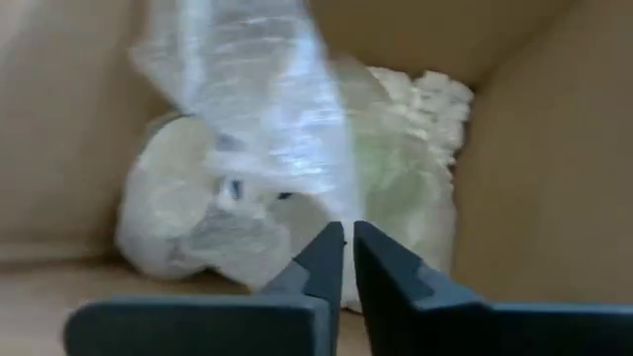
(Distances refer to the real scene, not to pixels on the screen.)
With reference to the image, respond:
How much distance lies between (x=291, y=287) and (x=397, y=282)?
21mm

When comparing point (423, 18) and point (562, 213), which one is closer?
point (562, 213)

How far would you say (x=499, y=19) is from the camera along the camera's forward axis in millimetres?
215

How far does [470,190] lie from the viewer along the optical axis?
0.25m

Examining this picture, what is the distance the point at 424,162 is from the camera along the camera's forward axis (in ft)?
0.83

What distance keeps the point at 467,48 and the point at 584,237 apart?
0.16 metres

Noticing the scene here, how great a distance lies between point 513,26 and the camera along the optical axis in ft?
0.71

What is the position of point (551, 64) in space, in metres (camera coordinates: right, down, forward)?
(0.143, -0.072, 0.195)

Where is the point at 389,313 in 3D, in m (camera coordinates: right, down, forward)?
(0.015, 0.028, 0.067)

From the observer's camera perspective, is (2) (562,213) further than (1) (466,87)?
No

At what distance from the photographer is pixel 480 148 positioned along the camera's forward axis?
0.828 feet

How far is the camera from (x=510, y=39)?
0.23 meters

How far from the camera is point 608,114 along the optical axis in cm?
15.2

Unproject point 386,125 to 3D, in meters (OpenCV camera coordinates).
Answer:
(0.053, -0.044, 0.251)

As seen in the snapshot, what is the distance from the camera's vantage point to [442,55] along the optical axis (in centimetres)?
25.5

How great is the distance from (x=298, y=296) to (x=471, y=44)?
250 millimetres

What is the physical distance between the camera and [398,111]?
26.3cm

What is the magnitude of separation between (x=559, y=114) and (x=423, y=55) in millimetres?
113

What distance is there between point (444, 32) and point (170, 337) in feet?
0.85

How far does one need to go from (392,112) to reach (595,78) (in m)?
0.13

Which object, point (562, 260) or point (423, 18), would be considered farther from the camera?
point (423, 18)
